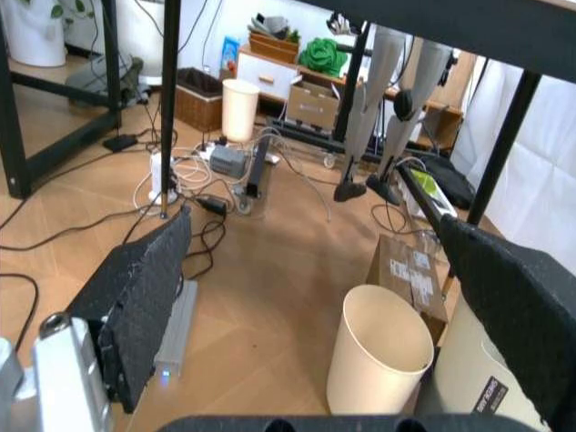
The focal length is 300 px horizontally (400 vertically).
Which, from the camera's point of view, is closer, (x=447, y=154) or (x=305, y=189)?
(x=305, y=189)

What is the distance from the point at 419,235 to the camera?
159.7cm

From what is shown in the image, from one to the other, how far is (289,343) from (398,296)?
0.359 m

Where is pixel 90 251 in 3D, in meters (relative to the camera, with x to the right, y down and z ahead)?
(-0.706, 0.095, 1.038)

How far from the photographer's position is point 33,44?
6.995 ft

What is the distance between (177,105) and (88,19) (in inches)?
49.31

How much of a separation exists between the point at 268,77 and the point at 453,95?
4.694 ft

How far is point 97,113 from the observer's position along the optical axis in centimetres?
184.0

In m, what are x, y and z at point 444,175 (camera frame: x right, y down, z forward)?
(1.122, -0.221, 2.112)

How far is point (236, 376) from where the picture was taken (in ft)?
2.732

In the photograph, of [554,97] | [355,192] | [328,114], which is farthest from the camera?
[328,114]

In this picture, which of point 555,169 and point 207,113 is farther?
point 207,113

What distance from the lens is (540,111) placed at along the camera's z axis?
159.2 cm

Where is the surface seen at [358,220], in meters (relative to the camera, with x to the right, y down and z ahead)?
(0.391, 0.017, 1.629)

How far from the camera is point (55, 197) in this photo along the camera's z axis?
119.6 cm

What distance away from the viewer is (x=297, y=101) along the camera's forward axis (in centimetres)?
213.3

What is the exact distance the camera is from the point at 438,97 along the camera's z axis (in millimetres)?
2282

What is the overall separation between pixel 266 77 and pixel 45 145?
1444 mm

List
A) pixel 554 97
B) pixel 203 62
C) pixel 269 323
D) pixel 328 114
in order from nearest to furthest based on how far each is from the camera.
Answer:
pixel 269 323
pixel 554 97
pixel 328 114
pixel 203 62

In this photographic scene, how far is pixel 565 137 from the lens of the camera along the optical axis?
145.8cm

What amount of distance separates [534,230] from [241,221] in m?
1.542

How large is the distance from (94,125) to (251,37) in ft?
3.959

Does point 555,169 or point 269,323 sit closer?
point 269,323
